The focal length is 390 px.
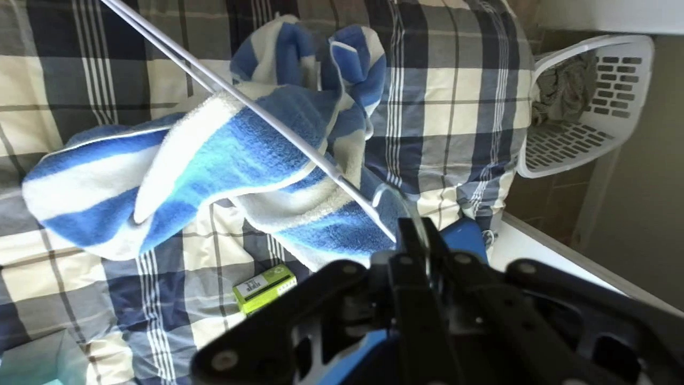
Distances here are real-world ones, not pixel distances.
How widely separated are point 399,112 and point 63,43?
653 millimetres

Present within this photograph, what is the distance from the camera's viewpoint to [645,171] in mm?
1757

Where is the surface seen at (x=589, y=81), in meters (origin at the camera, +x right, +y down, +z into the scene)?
(1.029, -0.480, 1.651)

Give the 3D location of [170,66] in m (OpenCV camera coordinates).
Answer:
(-0.308, -0.228, 0.695)

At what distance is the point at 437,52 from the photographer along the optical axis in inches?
36.44

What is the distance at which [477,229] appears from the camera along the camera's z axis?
1.21 meters

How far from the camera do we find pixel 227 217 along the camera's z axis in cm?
83.4

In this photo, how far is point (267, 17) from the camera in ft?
2.47

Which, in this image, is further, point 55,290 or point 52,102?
point 55,290

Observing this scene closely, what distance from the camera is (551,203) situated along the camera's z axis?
6.354 feet

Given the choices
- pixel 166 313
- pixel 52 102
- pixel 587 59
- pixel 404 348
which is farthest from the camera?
pixel 587 59

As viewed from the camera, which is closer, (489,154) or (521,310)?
(521,310)

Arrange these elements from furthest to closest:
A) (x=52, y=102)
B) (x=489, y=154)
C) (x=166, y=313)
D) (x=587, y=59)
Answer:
(x=587, y=59)
(x=489, y=154)
(x=166, y=313)
(x=52, y=102)

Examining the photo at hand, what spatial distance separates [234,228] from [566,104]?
1.48 metres

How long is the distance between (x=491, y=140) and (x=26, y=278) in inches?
43.60

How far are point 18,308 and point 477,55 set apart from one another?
113.2 centimetres

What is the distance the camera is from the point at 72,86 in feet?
2.14

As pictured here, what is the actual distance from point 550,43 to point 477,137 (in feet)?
2.25

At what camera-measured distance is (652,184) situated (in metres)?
1.74

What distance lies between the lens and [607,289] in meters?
0.11

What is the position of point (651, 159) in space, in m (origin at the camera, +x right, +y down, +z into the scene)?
(1.345, -0.157, 1.722)

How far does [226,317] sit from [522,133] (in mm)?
963

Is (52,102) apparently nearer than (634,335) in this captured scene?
No
